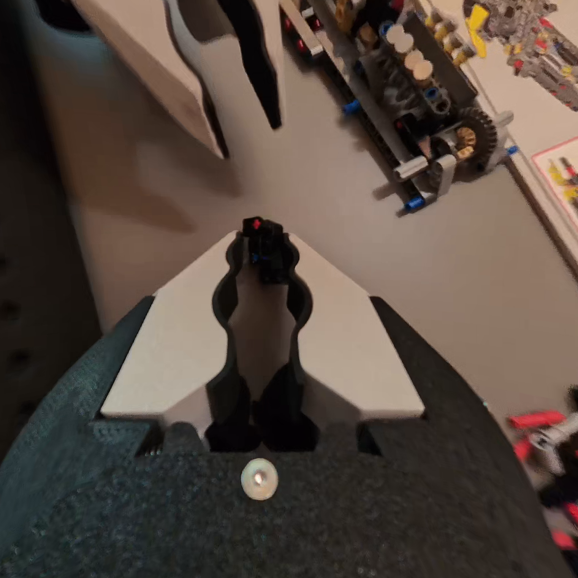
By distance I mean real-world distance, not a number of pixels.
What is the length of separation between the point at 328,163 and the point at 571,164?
13.8 centimetres

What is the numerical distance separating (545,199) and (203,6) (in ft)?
0.66

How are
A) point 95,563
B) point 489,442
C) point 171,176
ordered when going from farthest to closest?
point 171,176
point 489,442
point 95,563

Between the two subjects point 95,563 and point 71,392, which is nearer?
point 95,563

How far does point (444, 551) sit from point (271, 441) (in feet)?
0.37

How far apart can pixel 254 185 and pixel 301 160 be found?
30 millimetres

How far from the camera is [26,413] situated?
0.12 metres

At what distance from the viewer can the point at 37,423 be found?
59 mm

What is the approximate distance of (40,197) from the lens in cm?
13.5

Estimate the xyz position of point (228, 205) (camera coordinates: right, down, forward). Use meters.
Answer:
(-0.034, -0.046, 0.161)

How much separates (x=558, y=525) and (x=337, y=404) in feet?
0.54

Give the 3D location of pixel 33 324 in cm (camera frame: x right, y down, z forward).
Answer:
(-11.1, 1.5, 12.5)

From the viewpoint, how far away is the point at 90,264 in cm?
14.9

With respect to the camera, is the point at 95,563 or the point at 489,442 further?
the point at 489,442

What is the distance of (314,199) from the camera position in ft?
0.55

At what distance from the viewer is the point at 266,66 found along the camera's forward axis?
0.362 feet

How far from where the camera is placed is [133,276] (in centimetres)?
15.1

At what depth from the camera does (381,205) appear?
0.17 m

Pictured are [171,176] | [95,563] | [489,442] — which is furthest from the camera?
[171,176]

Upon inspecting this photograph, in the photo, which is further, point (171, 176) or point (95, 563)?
point (171, 176)

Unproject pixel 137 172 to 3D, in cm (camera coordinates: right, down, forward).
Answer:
(-8.4, -6.5, 15.7)

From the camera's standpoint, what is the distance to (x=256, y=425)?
150 mm
